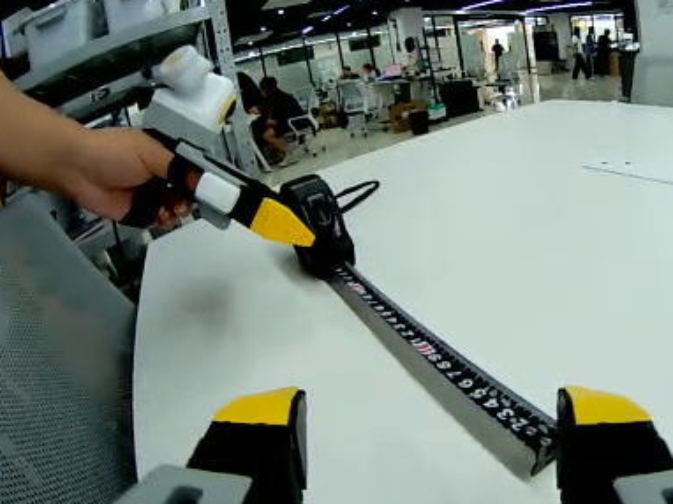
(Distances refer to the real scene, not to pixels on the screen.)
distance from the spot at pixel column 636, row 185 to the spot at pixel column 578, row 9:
589.4 centimetres
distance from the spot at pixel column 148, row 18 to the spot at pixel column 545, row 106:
130.9 centimetres
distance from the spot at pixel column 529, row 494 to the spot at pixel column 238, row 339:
23.4 centimetres
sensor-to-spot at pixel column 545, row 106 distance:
86.3 centimetres
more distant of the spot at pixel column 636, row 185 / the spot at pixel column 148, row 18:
The spot at pixel column 148, row 18
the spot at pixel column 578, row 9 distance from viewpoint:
382.3 centimetres
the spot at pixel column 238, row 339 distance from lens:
29.2 centimetres
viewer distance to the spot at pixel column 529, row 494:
12.0 centimetres
